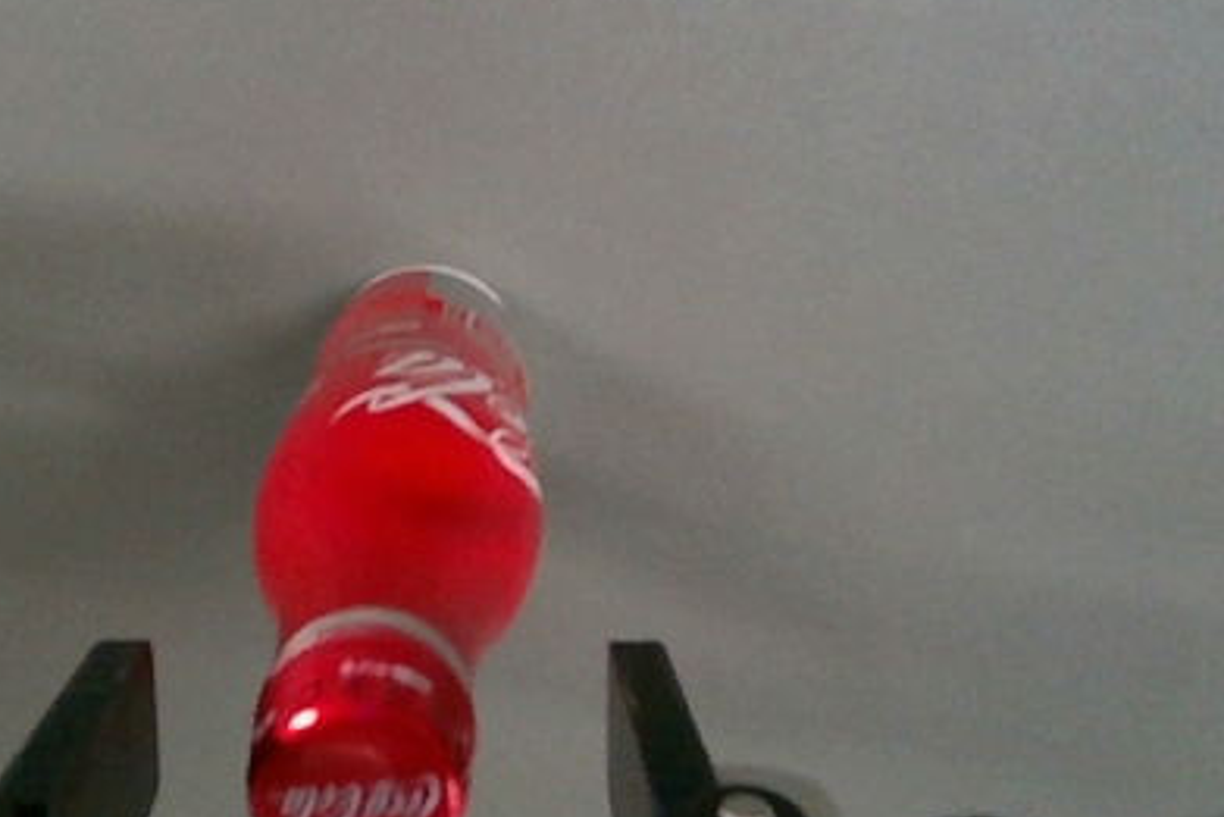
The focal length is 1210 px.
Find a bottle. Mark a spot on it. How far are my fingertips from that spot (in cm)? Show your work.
Where the fingertips would meet: pixel (365, 694), depth ~ 15.5 cm
Bottle: pixel (402, 505), depth ~ 18.7 cm
Ahead = object depth - fingertip depth = 18.7 - 15.5 = 3.2 cm
Right of the fingertips ~ 0.4 cm
Down from the fingertips ~ -1.8 cm
Straight-line distance = sqrt(ahead**2 + right**2 + down**2) = sqrt(3.2**2 + 0.4**2 + (-1.8)**2) = 3.7 cm
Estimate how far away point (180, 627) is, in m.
0.34
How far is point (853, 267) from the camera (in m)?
0.31
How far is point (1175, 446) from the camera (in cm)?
32.2
